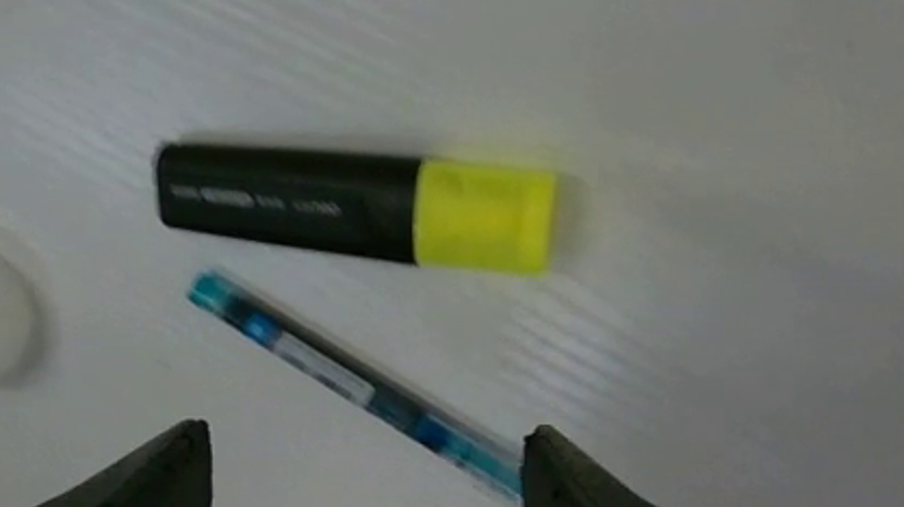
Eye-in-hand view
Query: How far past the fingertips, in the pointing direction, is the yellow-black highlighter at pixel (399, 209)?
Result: 74 millimeters
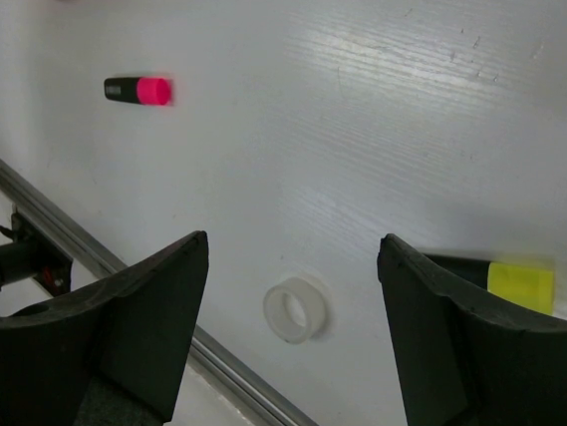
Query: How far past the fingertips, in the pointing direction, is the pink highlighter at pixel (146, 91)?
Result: 233 millimeters
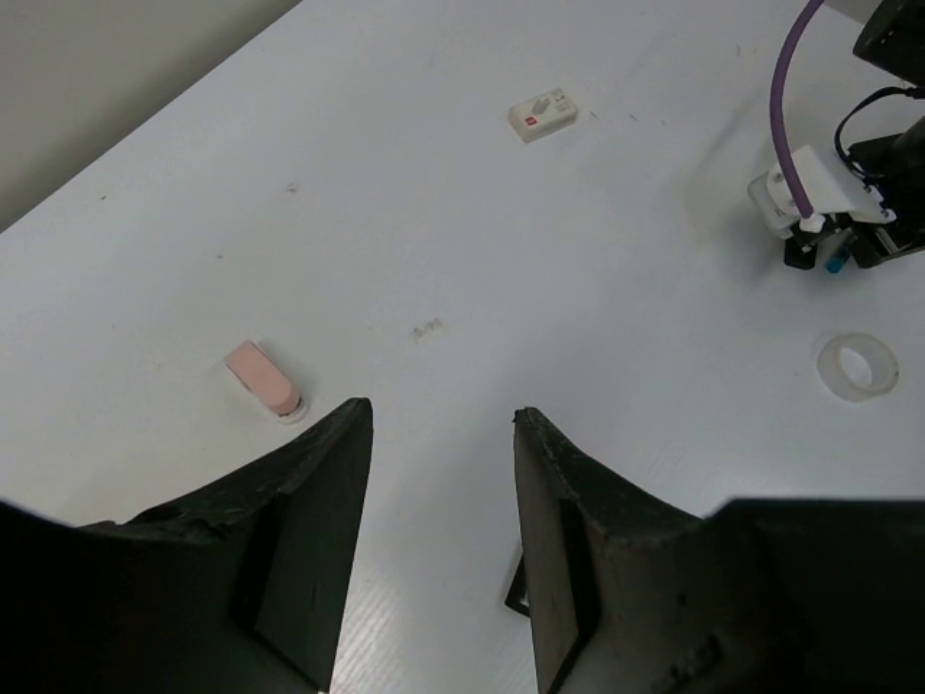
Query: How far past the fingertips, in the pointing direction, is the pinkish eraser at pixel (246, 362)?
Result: 156 millimeters
